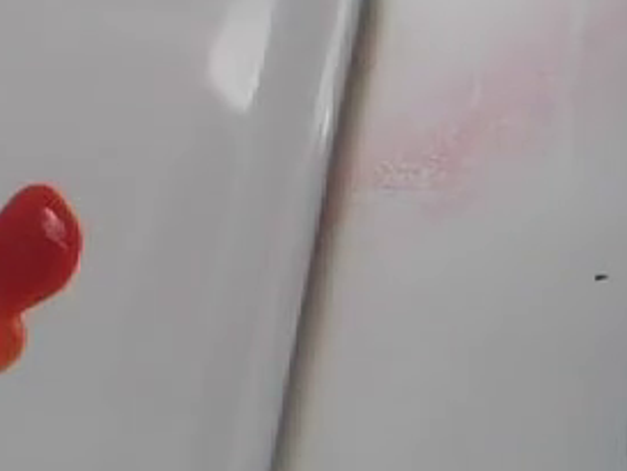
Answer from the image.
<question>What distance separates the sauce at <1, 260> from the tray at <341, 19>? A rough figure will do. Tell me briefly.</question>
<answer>About 0.08 metres.</answer>
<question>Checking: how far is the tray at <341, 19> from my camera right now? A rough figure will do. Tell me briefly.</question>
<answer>0.22 metres.</answer>
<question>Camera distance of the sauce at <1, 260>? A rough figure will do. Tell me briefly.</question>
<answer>Maybe 0.23 metres.</answer>
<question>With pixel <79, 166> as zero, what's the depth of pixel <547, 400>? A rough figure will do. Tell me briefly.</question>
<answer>I'd say -0.03 metres.</answer>
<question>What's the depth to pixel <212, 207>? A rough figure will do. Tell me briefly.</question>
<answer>Approximately 0.22 metres.</answer>
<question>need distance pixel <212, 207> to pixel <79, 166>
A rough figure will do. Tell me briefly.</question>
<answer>Straight line: 0.03 metres.</answer>
